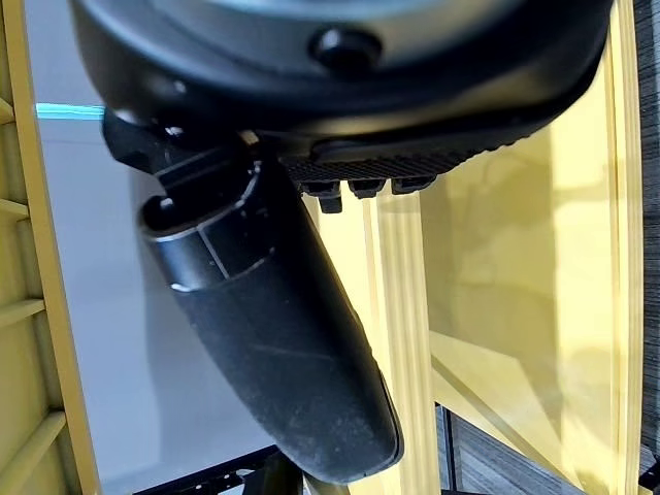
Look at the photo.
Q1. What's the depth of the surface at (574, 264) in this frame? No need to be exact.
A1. ~0.47 metres.

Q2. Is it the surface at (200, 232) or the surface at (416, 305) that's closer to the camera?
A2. The surface at (200, 232).

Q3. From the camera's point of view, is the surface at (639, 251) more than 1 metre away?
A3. No.

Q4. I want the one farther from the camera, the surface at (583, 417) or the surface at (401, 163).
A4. The surface at (583, 417).

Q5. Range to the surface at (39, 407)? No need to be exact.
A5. ~0.49 metres.

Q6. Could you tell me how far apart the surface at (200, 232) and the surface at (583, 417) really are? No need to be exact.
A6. ~0.65 metres.

